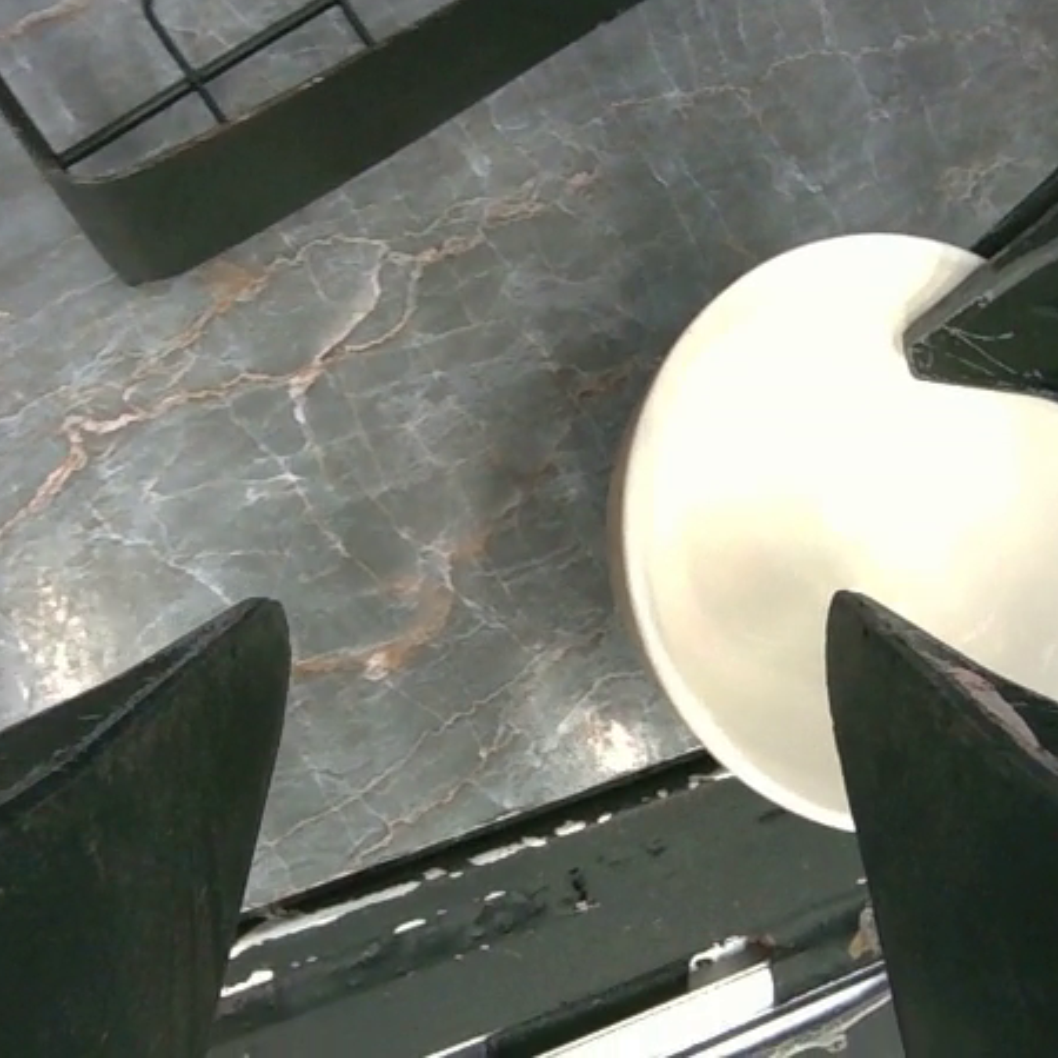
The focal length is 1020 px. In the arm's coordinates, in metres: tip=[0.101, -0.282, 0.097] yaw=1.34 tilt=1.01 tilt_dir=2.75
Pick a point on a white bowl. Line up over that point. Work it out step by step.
White bowl: pixel (824, 476)
Going straight down, the gripper lands at: (464, 617)
Error right in the picture ≈ 0.084 m
Error up in the picture ≈ 0.032 m
Picture right, in the arm's axes = (cos(yaw), sin(yaw)) = (cos(1.34), sin(1.34)) = (0.229, 0.973)
Picture up, in the arm's axes = (-sin(yaw), cos(yaw)) = (-0.973, 0.229)
Move = error right · picture right + error up · picture up = 0.084 · (0.229, 0.973) + 0.032 · (-0.973, 0.229) = (-0.012, 0.089) m
Target = tip + move = (0.101, -0.282) + (-0.012, 0.089) = (0.089, -0.193) m
Distance to move = √((-0.012)² + 0.089²) = 0.090 m
Lined up before the move (within 0.02 m)? 0.090 ≥ 0.02, so no
